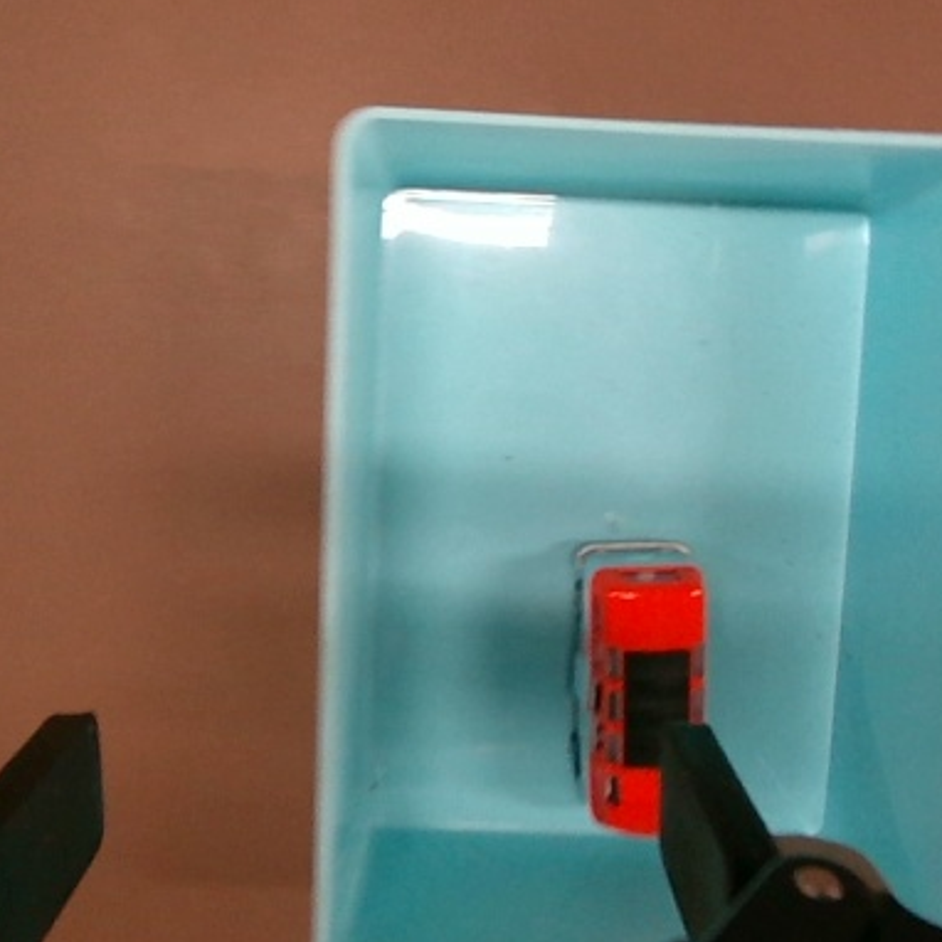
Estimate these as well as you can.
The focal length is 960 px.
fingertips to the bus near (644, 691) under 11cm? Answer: No.
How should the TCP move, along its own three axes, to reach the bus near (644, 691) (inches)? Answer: Right by 3.4in; down by 3.1in; forward by 7.8in.
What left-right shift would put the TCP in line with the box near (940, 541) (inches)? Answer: Right by 7.9in.
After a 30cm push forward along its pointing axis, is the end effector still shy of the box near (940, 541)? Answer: No.
